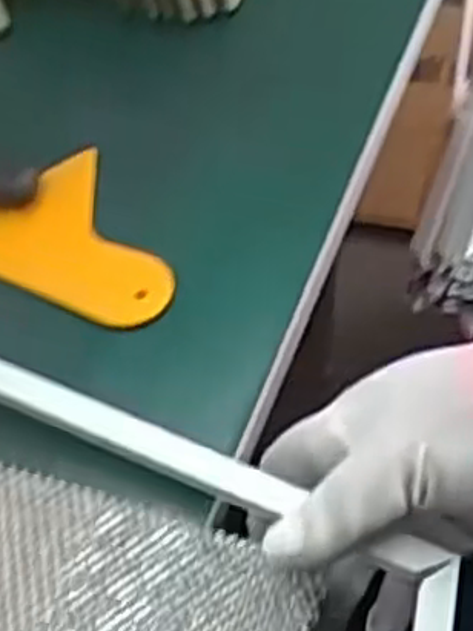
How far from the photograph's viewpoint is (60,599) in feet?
1.132

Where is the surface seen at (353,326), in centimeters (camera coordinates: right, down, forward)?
(14.9, 1.5, 130.6)

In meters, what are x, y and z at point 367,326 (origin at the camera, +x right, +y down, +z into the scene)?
(0.165, 0.015, 1.292)

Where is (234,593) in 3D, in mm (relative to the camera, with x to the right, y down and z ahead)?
(-1, 98, 347)

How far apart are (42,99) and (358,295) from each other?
2.763 feet

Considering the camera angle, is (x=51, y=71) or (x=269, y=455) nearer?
(x=269, y=455)

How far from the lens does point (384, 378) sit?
0.352 metres

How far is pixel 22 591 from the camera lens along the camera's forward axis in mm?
345

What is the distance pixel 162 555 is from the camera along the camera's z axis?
0.354m

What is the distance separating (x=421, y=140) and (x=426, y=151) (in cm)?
1.6

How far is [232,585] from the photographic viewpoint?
348mm

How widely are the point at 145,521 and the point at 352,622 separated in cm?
8.9

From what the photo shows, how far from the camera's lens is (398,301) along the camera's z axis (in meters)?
1.304

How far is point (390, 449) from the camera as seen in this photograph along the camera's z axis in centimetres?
32.5

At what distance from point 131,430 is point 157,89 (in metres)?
0.212

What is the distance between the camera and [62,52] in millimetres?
520

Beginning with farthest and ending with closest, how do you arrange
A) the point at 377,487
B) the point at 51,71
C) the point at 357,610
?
1. the point at 51,71
2. the point at 357,610
3. the point at 377,487

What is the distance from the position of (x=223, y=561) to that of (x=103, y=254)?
5.94 inches

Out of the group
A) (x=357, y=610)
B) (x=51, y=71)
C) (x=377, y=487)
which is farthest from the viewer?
(x=51, y=71)

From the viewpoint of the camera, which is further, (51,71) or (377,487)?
(51,71)

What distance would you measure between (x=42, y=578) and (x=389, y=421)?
0.134 metres

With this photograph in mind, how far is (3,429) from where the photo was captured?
401 mm

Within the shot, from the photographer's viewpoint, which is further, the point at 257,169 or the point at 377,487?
the point at 257,169
